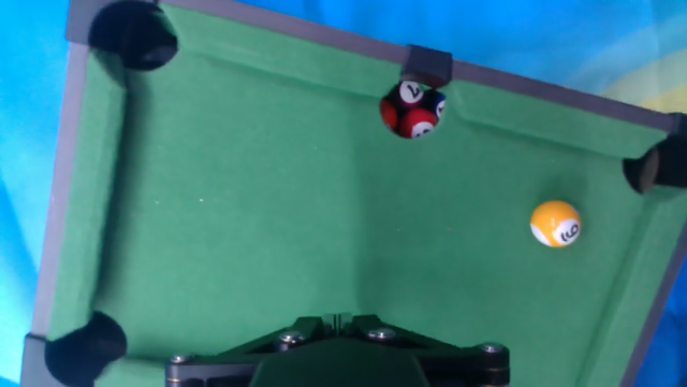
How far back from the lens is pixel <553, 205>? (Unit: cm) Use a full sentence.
Relative to the camera, pixel <553, 205> sits at a depth of 26.6 cm.

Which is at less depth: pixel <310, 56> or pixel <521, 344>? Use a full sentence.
For pixel <310, 56> versus pixel <521, 344>, closer to the camera is pixel <310, 56>.

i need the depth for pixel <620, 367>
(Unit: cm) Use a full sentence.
The distance between the lens and pixel <620, 367> is 29.5 cm.

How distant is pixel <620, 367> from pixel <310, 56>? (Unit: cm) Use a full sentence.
Measured point to point, pixel <310, 56> and pixel <620, 367> are 25.9 cm apart.

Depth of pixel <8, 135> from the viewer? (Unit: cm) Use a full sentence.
The distance between the camera and pixel <8, 135> comes out to 30.8 cm.

